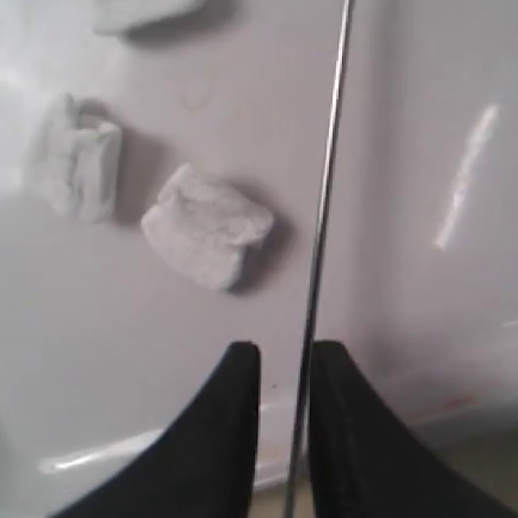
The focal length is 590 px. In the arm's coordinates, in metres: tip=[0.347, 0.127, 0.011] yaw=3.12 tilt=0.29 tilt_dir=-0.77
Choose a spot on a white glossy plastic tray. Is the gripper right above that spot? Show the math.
White glossy plastic tray: at (499, 291)
Spot straight below the gripper: (306, 344)
Gap right in the picture ≈ 0.044 m
Gap up in the picture ≈ 0.016 m
Picture right, in the arm's axes = (cos(yaw), sin(yaw)) = (cos(3.12), sin(3.12)) = (-1.000, 0.022)
Picture up, in the arm's axes = (-sin(yaw), cos(yaw)) = (-0.022, -1.000)
Move = gap right × picture right + gap up × picture up = 0.044 × (-1.000, 0.022) + 0.016 × (-0.022, -1.000) = (-0.044, -0.015) m
Target = tip + move = (0.347, 0.127) + (-0.044, -0.015) = (0.303, 0.112) m
Length of the move = √((-0.044)² + (-0.015)²) = 0.046 m
Lined up (within 0.02 m)? 0.046 ≥ 0.02, so no
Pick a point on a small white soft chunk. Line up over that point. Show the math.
Small white soft chunk: at (201, 225)
Spot straight below the gripper: (306, 344)
Gap right in the picture ≈ -0.025 m
Gap up in the picture ≈ 0.029 m
Picture right, in the arm's axes = (cos(yaw), sin(yaw)) = (cos(3.12), sin(3.12)) = (-1.000, 0.022)
Picture up, in the arm's axes = (-sin(yaw), cos(yaw)) = (-0.022, -1.000)
Move = gap right × picture right + gap up × picture up = -0.025 × (-1.000, 0.022) + 0.029 × (-0.022, -1.000) = (0.024, -0.030) m
Target = tip + move = (0.347, 0.127) + (0.024, -0.030) = (0.371, 0.097) m
Length of the move = √(0.024² + (-0.030)²) = 0.038 m
Lined up to begin with (within 0.02 m)? 0.038 ≥ 0.02, so no
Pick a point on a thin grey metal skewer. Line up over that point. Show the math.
Thin grey metal skewer: at (334, 135)
Spot straight below the gripper: (306, 344)
Gap right in the picture ≈ 0.004 m
Gap up in the picture ≈ 0.050 m
Picture right, in the arm's axes = (cos(yaw), sin(yaw)) = (cos(3.12), sin(3.12)) = (-1.000, 0.022)
Picture up, in the arm's axes = (-sin(yaw), cos(yaw)) = (-0.022, -1.000)
Move = gap right × picture right + gap up × picture up = 0.004 × (-1.000, 0.022) + 0.050 × (-0.022, -1.000) = (-0.005, -0.050) m
Target = tip + move = (0.347, 0.127) + (-0.005, -0.050) = (0.342, 0.077) m
Length of the move = √((-0.005)² + (-0.050)²) = 0.050 m
Lined up to begin with (within 0.02 m)? 0.050 ≥ 0.02, so no
